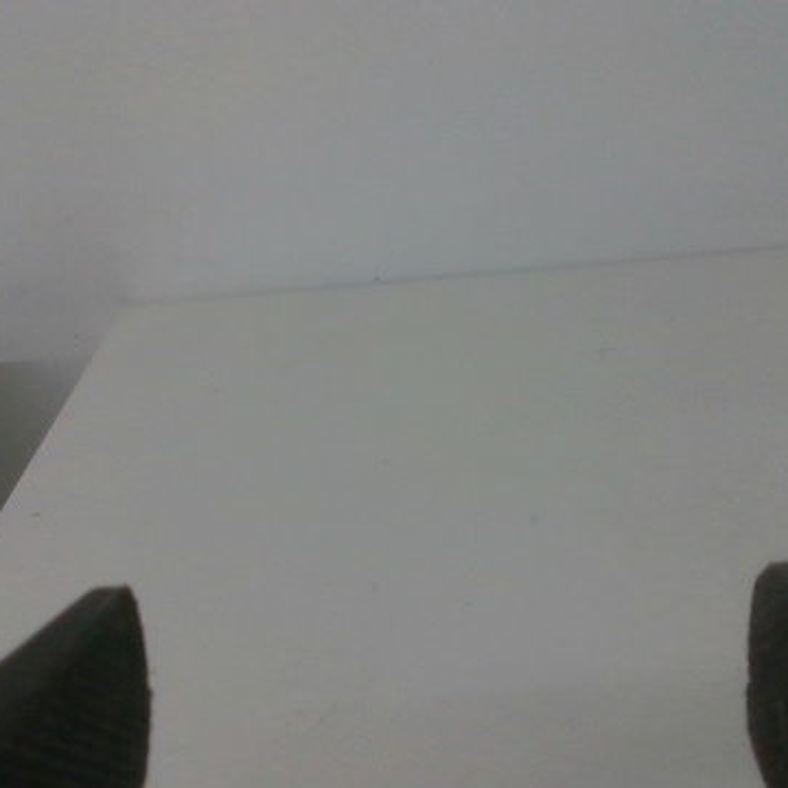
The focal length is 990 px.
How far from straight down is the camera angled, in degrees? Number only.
62

